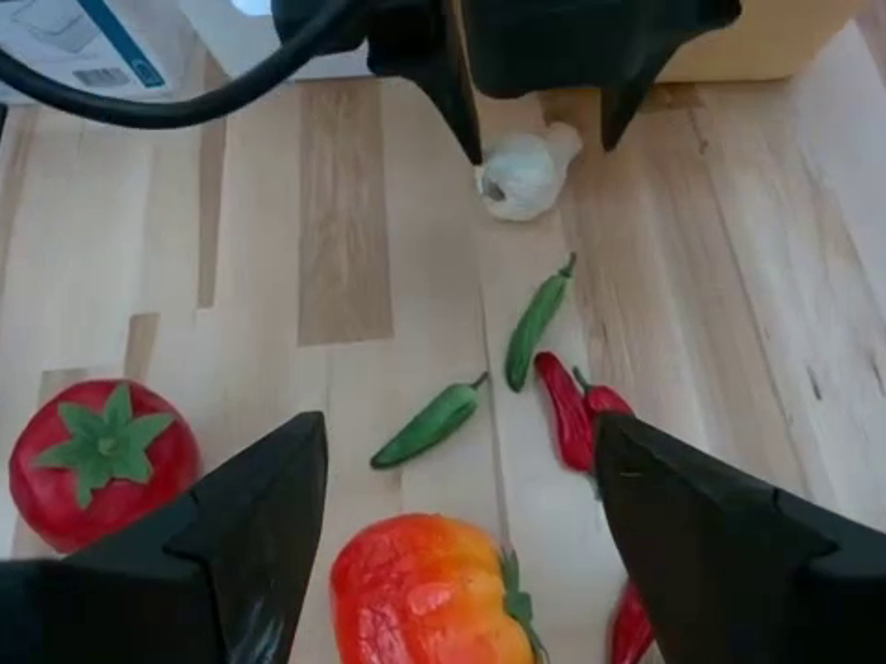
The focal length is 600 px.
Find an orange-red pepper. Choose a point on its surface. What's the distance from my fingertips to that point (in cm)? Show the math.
Where the fingertips would meet: at (468, 440), depth ~ 10.9 cm
Orange-red pepper: at (427, 594), depth ~ 17.9 cm
Forward = object depth - fingertip depth = 17.9 - 10.9 = 7.0 cm
Right of the fingertips ~ -0.5 cm
Down from the fingertips ~ 5.8 cm
Total distance = sqrt(forward**2 + right**2 + down**2) = sqrt(7.0**2 + (-0.5)**2 + 5.8**2) = 9.1 cm
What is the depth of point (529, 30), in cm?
14.7
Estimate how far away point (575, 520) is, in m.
0.25
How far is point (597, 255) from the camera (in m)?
0.29
